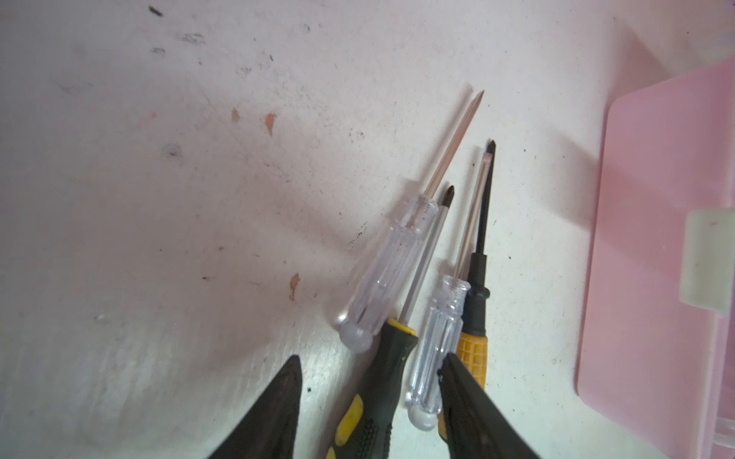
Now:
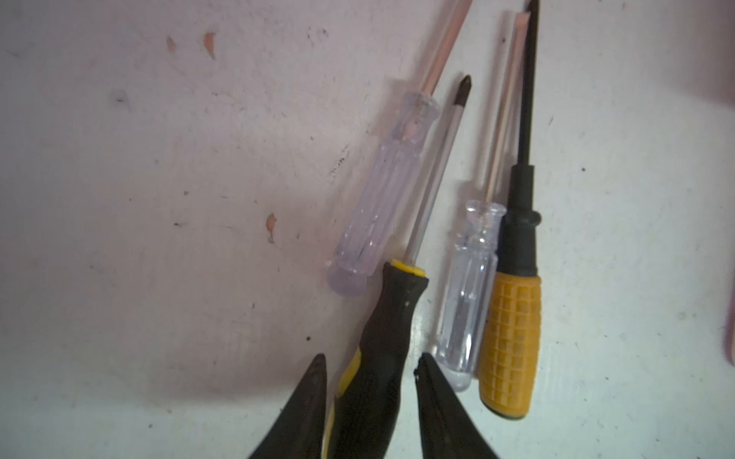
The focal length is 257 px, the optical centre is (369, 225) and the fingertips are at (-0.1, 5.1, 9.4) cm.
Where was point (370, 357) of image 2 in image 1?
[371, 407]
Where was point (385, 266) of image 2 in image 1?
[384, 324]
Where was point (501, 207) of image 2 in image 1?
[467, 284]
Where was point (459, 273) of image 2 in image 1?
[435, 332]
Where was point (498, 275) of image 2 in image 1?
[462, 335]
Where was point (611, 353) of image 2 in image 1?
[517, 390]
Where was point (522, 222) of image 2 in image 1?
[478, 295]
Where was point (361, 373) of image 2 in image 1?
[362, 422]
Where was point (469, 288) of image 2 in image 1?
[441, 343]
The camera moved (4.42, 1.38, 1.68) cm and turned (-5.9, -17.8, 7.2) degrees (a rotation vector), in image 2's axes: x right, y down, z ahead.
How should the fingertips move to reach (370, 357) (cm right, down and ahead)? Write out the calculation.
In image 1: (371, 407)
Lens distortion: small
With the camera's turn undone = (371, 407) rotated by (5.9, 17.8, -7.2) degrees = (473, 373)
Disparity in x = 473 - 370 = 103 px
Pixels from centre = 473 - 369 = 104 px
Depth = (focal length · move right - pixels from centre · move ahead) / disparity = (257 · 4.42 - 104 · 1.68) / 103 = (1135.94 - 174.72) / 103 = 961.22 / 103 = 9.3 cm
Right of the camera ≈ 0.0 cm
Down from the camera ≈ 4.5 cm
From the fingertips = (right, down, depth) - fingertips = (0.0, 4.5, 9.3) - (-0.1, 5.1, 9.4) = (0.1, -0.6, -0.1) cm
Between the fingers? yes
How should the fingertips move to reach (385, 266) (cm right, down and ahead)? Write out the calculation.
In image 1: (384, 324)
Lens distortion: small
With the camera's turn undone = (384, 324) rotated by (5.9, 17.8, -7.2) degrees = (478, 293)
Disparity in x = 478 - 385 = 93 px
Pixels from centre = 478 - 369 = 109 px
Depth = (focal length · move right - pixels from centre · move ahead) / disparity = (257 · 4.42 - 109 · 1.68) / 93 = (1135.94 - 183.12) / 93 = 952.82 / 93 = 10.2 cm
Right of the camera = (x - centre x) · depth / focal length = (385 - 369) · 10.2 / 257 = 0.6 cm
Down from the camera = (y - centre y) · depth / focal length = (266 - 225) · 10.2 / 257 = 1.6 cm
From the fingertips = (right, down, depth) - fingertips = (0.6, 1.6, 10.2) - (-0.1, 5.1, 9.4) = (0.7, -3.5, 0.8) cm
Between the fingers? no
